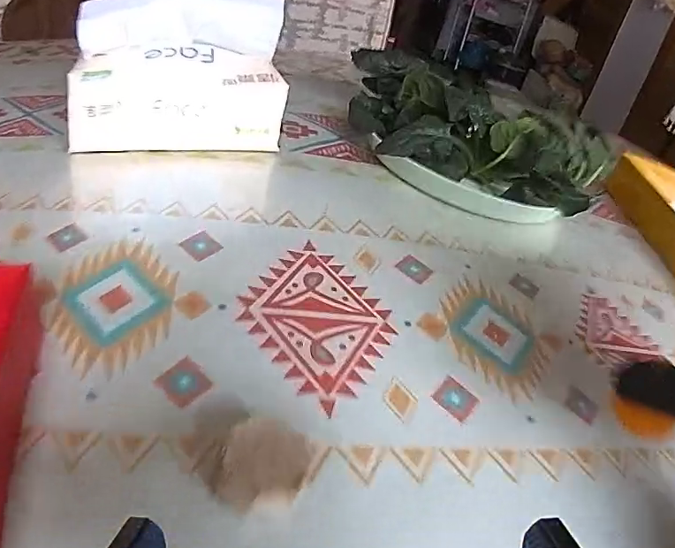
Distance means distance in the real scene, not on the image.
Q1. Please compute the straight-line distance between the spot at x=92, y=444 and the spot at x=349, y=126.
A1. Roughly 13.0 inches

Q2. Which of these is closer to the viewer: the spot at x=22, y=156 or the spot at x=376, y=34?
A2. The spot at x=22, y=156

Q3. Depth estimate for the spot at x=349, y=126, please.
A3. Roughly 17.0 inches

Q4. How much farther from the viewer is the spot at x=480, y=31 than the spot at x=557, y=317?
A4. Roughly 129.8 inches

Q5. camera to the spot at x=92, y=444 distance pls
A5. Roughly 6.7 inches

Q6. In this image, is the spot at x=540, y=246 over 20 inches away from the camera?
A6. No

